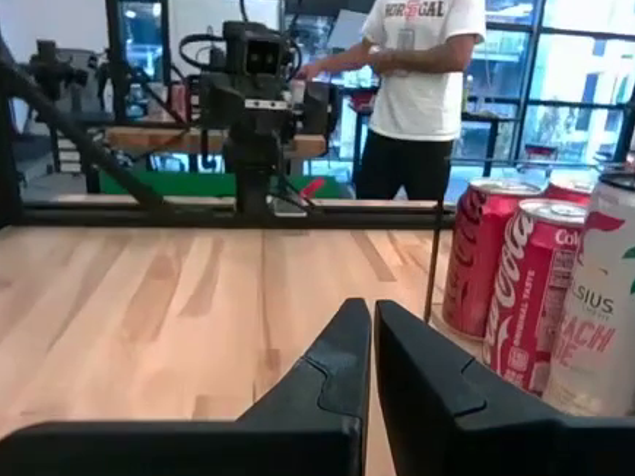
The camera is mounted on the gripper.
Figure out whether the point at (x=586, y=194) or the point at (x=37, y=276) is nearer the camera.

point at (x=586, y=194)

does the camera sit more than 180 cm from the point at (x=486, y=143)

Yes.

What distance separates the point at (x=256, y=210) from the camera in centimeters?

74

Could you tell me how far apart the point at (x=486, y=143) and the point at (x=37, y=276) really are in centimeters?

389

